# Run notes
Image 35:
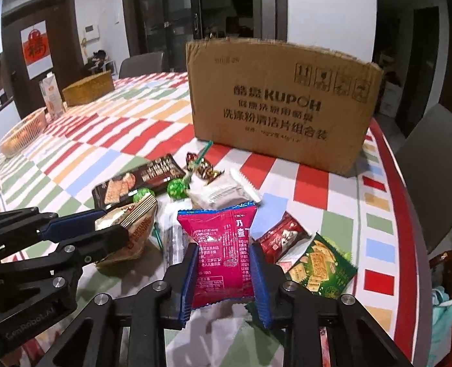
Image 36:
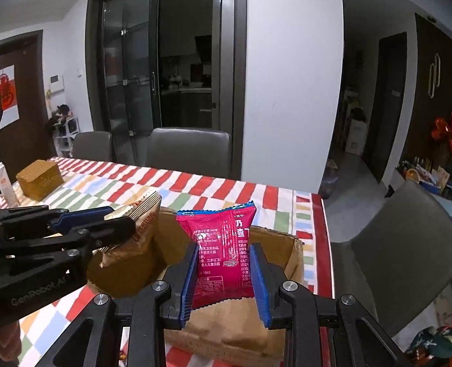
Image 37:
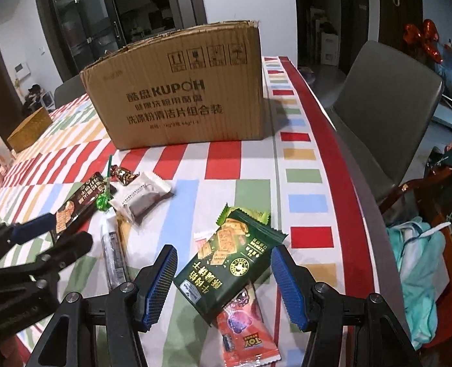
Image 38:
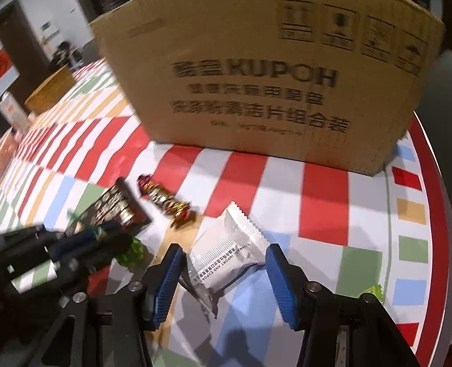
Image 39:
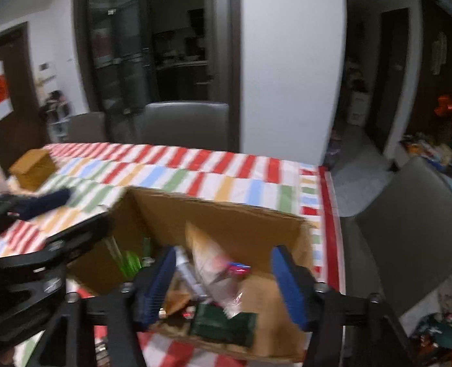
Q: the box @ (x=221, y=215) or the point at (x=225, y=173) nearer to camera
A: the box @ (x=221, y=215)
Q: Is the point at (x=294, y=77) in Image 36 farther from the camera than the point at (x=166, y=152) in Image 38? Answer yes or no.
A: yes
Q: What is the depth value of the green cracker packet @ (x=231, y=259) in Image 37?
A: approx. 14.0 cm
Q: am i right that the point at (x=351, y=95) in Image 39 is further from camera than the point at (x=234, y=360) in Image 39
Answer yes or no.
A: yes
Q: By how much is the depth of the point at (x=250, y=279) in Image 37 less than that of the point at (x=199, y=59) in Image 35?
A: 7.5 cm
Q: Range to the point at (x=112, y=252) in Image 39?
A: approx. 21.8 cm
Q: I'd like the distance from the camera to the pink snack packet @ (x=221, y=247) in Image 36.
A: approx. 11.5 cm
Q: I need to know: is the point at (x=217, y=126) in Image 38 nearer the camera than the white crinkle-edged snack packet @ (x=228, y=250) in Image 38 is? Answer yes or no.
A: no
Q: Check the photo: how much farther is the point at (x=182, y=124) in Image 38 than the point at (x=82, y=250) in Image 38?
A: approx. 7.9 cm
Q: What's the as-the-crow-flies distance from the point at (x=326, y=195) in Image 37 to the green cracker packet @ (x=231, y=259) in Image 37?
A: approx. 12.4 cm
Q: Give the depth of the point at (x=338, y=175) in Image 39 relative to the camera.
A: approx. 171.3 cm
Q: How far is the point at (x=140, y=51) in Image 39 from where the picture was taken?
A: approx. 123.4 cm
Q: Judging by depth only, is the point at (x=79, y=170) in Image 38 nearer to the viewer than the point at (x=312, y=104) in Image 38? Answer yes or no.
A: no
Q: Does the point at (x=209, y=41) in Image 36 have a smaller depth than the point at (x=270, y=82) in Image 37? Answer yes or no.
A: no
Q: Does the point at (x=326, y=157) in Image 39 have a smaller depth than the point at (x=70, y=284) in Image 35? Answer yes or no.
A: no
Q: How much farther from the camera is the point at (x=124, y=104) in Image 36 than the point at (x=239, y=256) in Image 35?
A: 150.7 cm
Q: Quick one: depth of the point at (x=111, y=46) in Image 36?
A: approx. 132.2 cm
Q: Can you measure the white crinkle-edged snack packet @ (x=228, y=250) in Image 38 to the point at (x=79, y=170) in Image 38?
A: approx. 23.9 cm
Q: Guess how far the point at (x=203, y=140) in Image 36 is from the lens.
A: approx. 74.7 cm
